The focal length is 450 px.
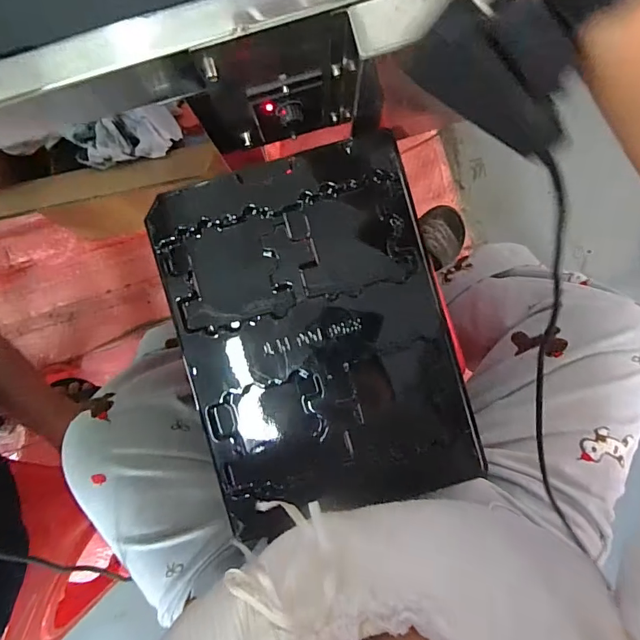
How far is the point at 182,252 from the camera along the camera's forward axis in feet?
1.22

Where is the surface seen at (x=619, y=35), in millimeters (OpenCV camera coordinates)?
(99, -94, 149)

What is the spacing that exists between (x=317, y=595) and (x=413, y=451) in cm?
16.9

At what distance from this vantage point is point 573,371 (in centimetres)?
46.4

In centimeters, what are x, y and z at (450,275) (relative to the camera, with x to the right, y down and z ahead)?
(19.9, -6.8, 68.9)

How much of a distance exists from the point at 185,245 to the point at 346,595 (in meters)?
0.28

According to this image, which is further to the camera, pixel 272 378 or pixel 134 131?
pixel 134 131

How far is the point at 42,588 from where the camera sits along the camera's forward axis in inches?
24.64

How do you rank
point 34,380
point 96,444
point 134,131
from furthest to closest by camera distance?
point 34,380 > point 134,131 > point 96,444

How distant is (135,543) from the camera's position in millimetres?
460

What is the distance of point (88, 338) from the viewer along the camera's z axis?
1.03m

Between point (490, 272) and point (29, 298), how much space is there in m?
1.01

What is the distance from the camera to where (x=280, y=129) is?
42.1cm

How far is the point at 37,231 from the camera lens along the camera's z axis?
0.96 m

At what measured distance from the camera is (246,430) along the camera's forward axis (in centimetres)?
37.3

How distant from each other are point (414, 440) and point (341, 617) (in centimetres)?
17.3

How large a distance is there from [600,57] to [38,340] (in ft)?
3.84

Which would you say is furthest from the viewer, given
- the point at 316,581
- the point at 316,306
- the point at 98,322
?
the point at 98,322

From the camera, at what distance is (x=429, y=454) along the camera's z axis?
0.37 meters

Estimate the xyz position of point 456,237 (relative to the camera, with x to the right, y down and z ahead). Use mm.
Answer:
(253, -153, 839)

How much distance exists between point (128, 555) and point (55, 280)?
0.78 meters

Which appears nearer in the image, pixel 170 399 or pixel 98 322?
pixel 170 399

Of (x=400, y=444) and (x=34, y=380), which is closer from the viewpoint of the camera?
(x=400, y=444)
